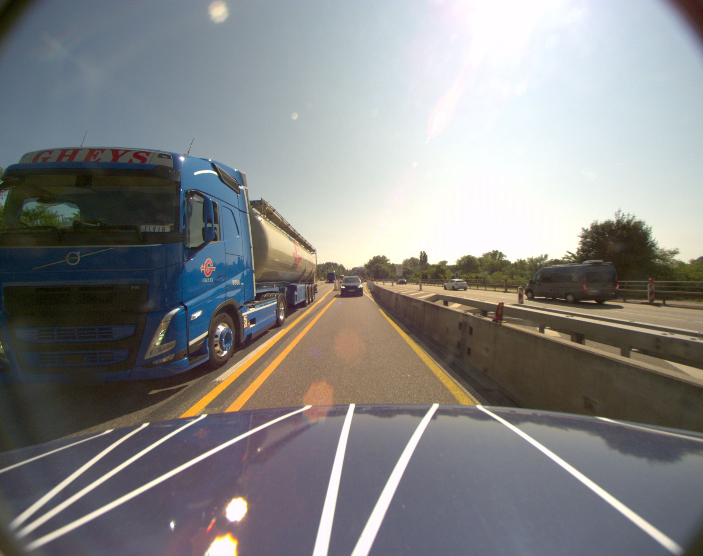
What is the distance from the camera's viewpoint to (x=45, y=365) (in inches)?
126

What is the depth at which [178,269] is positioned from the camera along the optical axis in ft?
11.0

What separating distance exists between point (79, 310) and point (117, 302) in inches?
20.2

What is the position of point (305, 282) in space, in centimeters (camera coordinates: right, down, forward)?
(-308, 12, 1616)

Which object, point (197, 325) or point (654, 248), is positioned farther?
point (654, 248)

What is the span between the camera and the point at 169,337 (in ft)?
10.6

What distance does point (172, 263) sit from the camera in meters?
3.29

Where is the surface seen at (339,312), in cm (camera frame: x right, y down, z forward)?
(-66, 154, 1193)

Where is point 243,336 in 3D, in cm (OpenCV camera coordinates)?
(-229, 116, 519)

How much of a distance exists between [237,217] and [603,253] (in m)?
28.2

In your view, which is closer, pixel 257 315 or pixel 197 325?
pixel 197 325

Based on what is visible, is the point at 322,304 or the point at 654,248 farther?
the point at 654,248

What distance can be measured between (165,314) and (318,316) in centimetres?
760

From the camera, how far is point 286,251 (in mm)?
9162

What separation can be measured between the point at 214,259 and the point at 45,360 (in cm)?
236

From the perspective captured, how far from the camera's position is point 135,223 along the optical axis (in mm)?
5043

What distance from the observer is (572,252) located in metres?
25.7

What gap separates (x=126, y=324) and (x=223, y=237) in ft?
6.61

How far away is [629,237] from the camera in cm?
2025

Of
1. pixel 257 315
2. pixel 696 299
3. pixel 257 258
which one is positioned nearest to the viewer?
pixel 257 315

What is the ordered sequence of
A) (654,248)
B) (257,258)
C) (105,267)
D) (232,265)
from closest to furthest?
1. (105,267)
2. (232,265)
3. (257,258)
4. (654,248)

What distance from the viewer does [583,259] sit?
23.3m

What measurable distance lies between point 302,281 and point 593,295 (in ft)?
54.2
